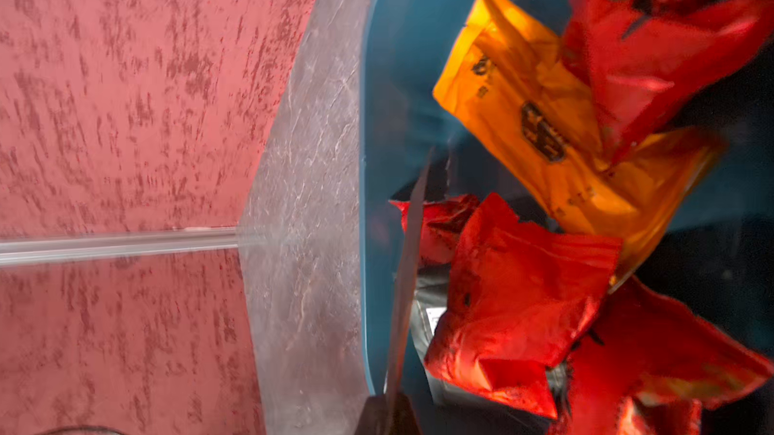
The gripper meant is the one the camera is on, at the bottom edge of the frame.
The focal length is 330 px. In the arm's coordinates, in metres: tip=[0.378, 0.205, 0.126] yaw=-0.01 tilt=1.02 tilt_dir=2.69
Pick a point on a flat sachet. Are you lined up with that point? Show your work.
Flat sachet: at (436, 241)
Going straight down, the gripper lands at: (480, 373)
Error right in the image ≈ -0.042 m
Error up in the image ≈ 0.039 m
Image right, in the arm's axes = (cos(yaw), sin(yaw)) = (cos(-0.01), sin(-0.01)) = (1.000, -0.010)
Image up, in the arm's axes = (-sin(yaw), cos(yaw)) = (0.010, 1.000)
Move = error right · image right + error up · image up = -0.042 · (1.000, -0.010) + 0.039 · (0.010, 1.000) = (-0.042, 0.039) m
Target = tip + move = (0.378, 0.205) + (-0.042, 0.039) = (0.336, 0.244) m
Length of the move = √((-0.042)² + 0.039²) = 0.057 m
Lined up (within 0.02 m)? 0.057 ≥ 0.02, so no
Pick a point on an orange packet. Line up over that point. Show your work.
Orange packet: at (553, 131)
Going straight down, the gripper lands at: (480, 373)
Error right in the image ≈ 0.000 m
Error up in the image ≈ 0.084 m
Image right, in the arm's axes = (cos(yaw), sin(yaw)) = (cos(-0.01), sin(-0.01)) = (1.000, -0.010)
Image up, in the arm's axes = (-sin(yaw), cos(yaw)) = (0.010, 1.000)
Move = error right · image right + error up · image up = 0.000 · (1.000, -0.010) + 0.084 · (0.010, 1.000) = (0.001, 0.084) m
Target = tip + move = (0.378, 0.205) + (0.001, 0.084) = (0.379, 0.289) m
Length of the move = √(0.001² + 0.084²) = 0.084 m
Lined up already (within 0.02 m)? 0.084 ≥ 0.02, so no
